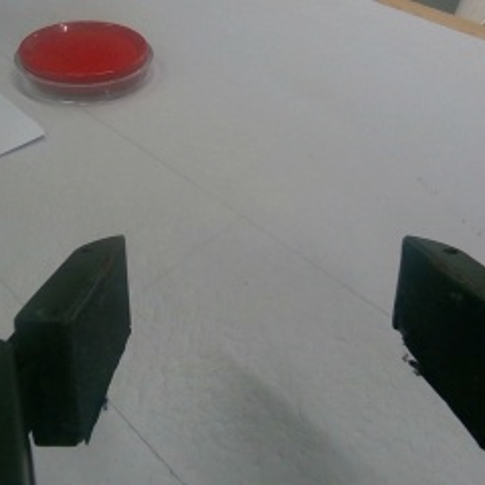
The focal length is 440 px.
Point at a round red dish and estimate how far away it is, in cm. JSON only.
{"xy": [83, 57], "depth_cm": 25.7}
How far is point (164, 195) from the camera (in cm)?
20.1
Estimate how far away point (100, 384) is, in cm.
7.8
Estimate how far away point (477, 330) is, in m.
0.071
